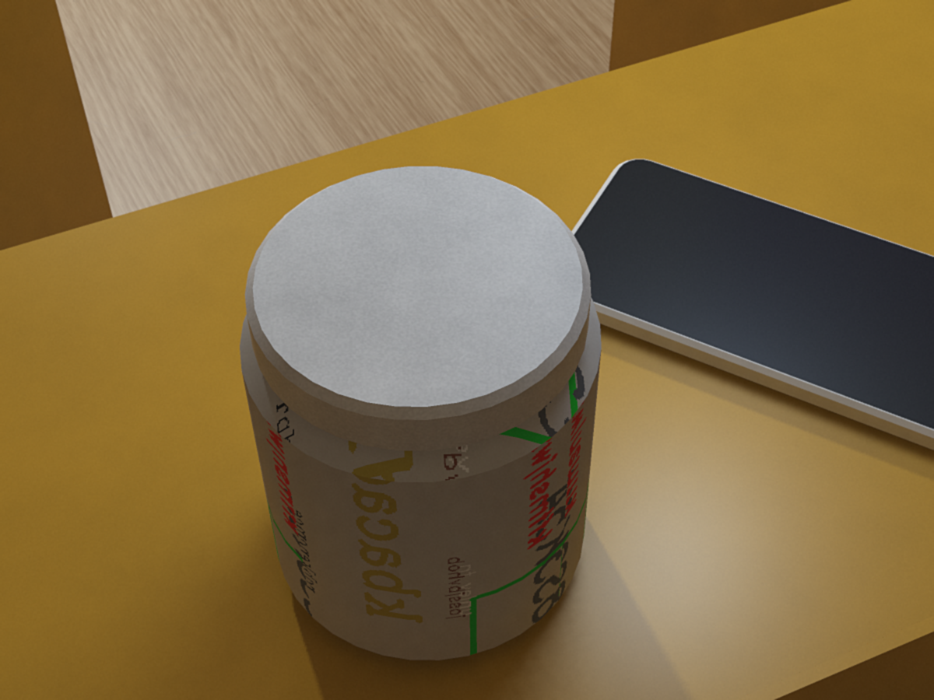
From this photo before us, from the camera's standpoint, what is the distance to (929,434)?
0.434 meters

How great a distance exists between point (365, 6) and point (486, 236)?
0.837m

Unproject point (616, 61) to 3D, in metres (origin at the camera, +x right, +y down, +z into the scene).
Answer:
(0.090, -0.174, 0.897)

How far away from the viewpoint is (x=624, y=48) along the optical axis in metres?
0.882

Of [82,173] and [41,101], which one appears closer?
[41,101]

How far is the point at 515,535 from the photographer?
355mm

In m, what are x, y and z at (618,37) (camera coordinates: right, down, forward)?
(0.090, -0.186, 0.884)

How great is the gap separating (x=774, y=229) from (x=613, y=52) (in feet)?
1.417

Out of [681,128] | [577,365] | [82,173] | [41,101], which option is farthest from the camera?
[82,173]

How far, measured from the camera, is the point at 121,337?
470mm

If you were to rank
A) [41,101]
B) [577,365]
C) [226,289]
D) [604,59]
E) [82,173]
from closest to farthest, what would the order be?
[577,365] → [226,289] → [41,101] → [82,173] → [604,59]

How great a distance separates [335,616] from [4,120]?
0.344 metres

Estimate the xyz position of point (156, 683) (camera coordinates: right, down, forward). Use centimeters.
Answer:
(-8.2, 8.8, 39.1)

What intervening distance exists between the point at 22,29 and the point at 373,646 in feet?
1.209

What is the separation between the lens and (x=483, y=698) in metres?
0.387

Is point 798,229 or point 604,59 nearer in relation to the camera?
point 798,229

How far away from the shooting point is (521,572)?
1.212 feet

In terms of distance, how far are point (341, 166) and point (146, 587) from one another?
6.94 inches

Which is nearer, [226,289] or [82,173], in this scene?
[226,289]

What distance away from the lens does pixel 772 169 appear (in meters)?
0.518

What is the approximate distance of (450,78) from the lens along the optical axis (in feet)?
3.573

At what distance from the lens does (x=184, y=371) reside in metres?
0.461

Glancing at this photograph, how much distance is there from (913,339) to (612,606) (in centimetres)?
13.2
